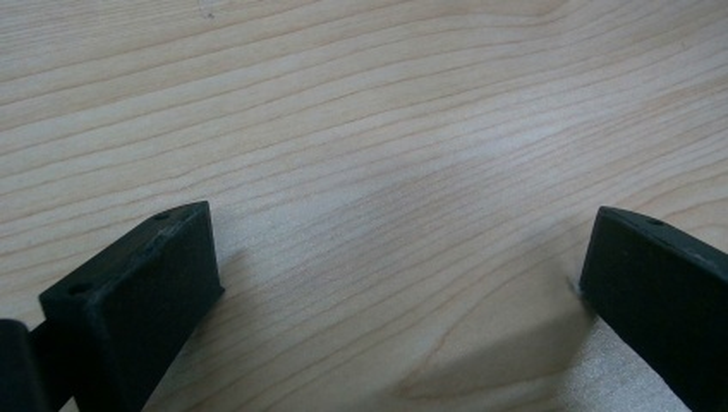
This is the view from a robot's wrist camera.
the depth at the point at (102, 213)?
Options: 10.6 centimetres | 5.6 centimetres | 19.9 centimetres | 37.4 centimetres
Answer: 10.6 centimetres
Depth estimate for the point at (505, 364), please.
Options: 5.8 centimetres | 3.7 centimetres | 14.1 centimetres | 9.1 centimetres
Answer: 9.1 centimetres
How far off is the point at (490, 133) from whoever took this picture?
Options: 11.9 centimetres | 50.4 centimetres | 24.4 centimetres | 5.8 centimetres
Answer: 11.9 centimetres
